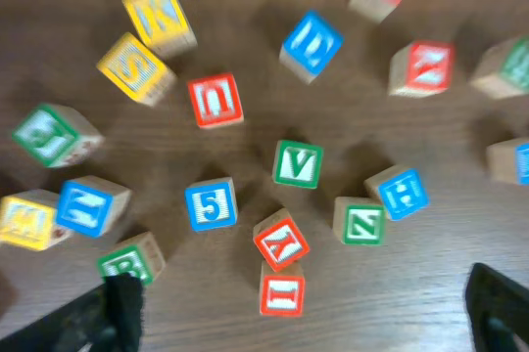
(1) Going to the yellow block seen at (24,221) after the red-lettered block seen at (214,96), would the gripper head left or right?
Solution: left
(2) Relative to the yellow block seen at (24,221), is steering to the right a move toward or away from it?
Solution: away from
(3) In a Cartesian frame with y pointing up over the image, would subtracting the y of the yellow block seen at (24,221) from the y of the red-lettered block seen at (214,96) give a negative or positive number?
Solution: positive
